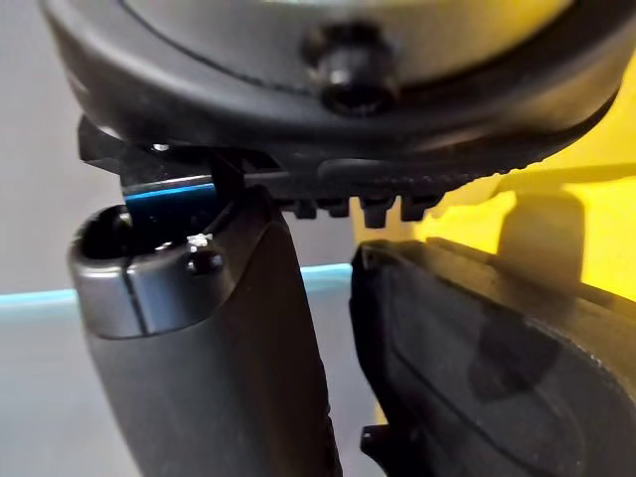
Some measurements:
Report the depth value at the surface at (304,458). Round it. around 8 centimeters
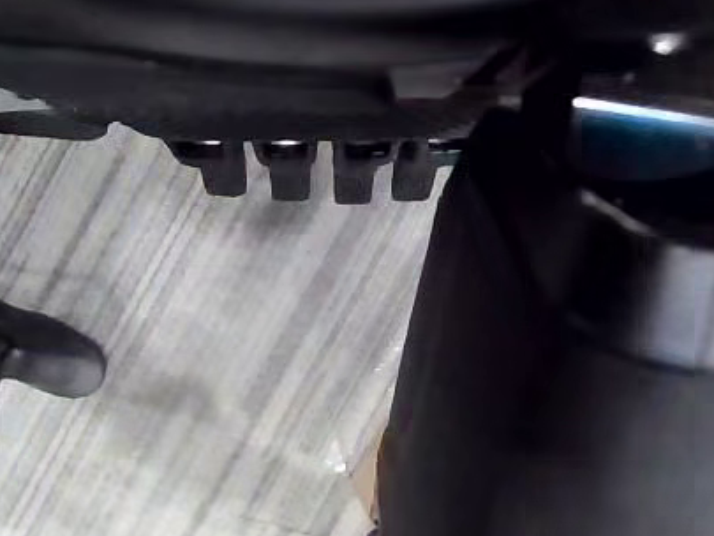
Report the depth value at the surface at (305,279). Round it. around 64 centimeters
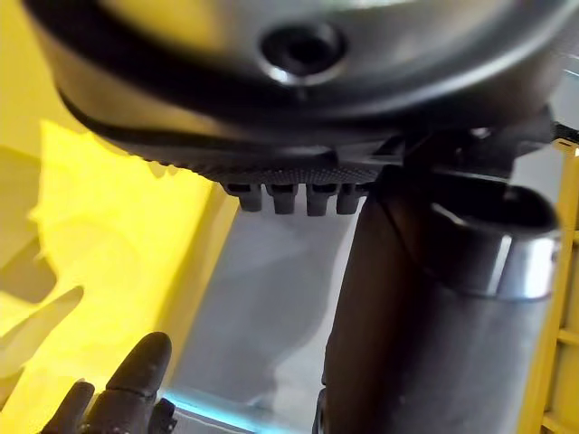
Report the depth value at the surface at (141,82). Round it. around 4 centimeters
